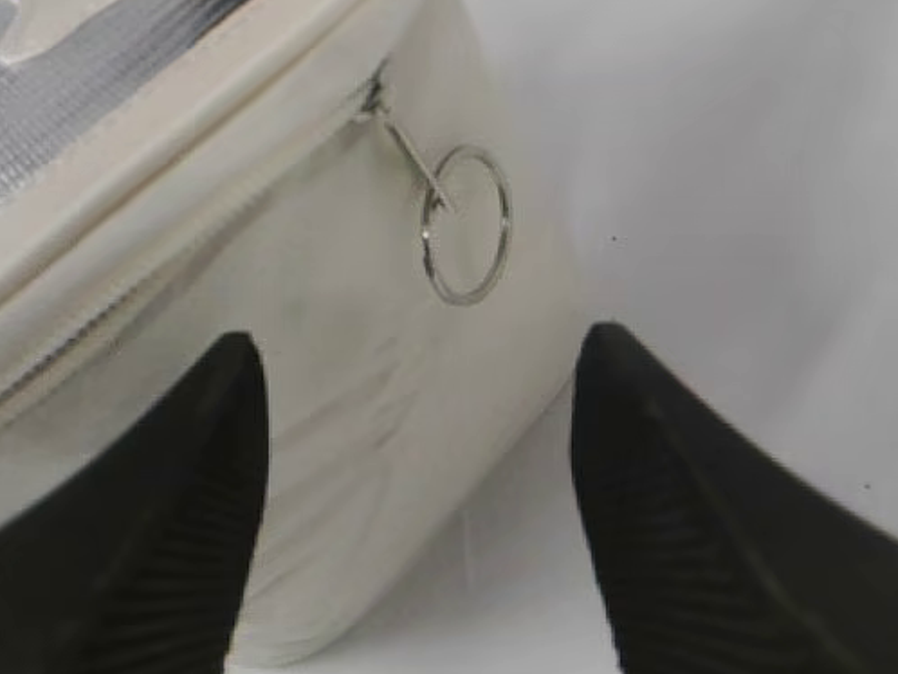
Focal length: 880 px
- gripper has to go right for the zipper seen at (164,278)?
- no
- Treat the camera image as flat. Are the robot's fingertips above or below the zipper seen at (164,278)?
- below
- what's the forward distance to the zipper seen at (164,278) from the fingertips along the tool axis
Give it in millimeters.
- 12 millimeters
